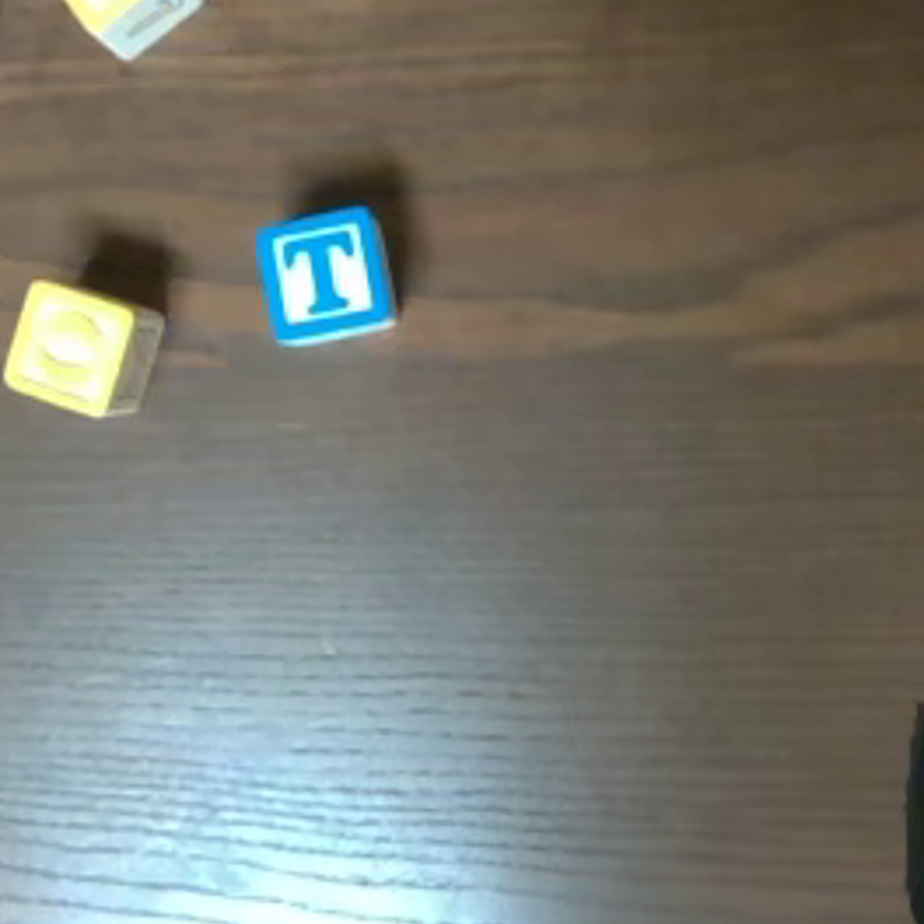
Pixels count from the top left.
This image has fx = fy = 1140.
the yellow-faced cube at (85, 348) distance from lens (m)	0.30
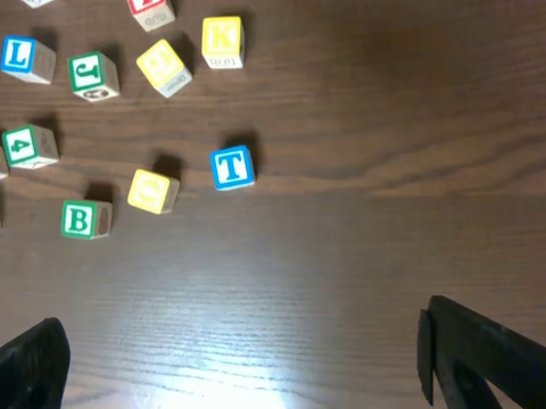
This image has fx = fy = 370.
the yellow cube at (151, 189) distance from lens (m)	0.30
